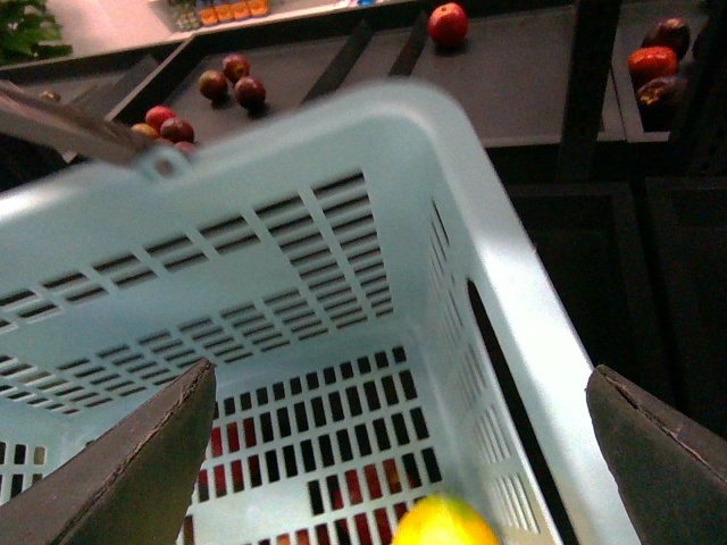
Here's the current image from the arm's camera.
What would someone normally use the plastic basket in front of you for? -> It is normally used for holding and carrying items such as groceries.
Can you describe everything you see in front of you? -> A pale plastic container with rows of slots fills most of the view, with a rounded yellow-orange item partly visible at the bottom. Behind it are dark, divided surfaces holding several reddish, round, fruit-like items. Your dark gripper fingers show at the lower left and right.
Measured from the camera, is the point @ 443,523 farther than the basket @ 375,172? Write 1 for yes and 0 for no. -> 1
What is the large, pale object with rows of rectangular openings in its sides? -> A plastic basket
